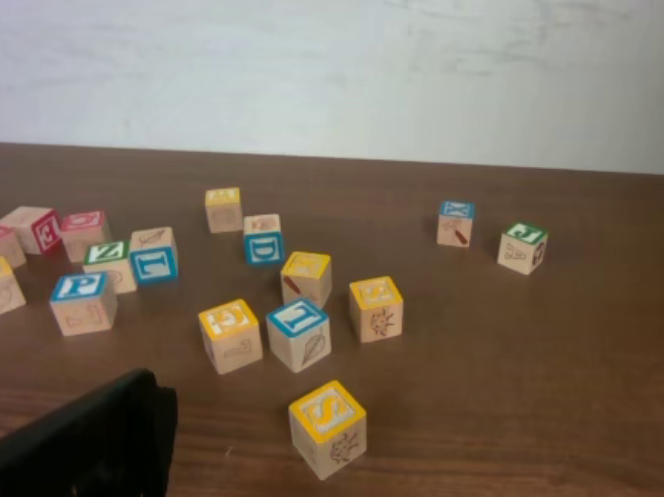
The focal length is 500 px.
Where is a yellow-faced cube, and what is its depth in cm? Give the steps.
Position in the image: (327, 414)
Edge pixels: (307, 395), (352, 461)
Span in pixels = sqrt((352 - 307)^2 + (461 - 395)^2) = 80 px
True span ≈ 4.3 cm
Depth = focal length * true span / span in pixels = 500 * 4.3 / 80 = 26.9 cm
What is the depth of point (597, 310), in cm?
39.2
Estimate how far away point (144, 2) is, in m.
0.551
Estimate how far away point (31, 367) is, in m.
0.319
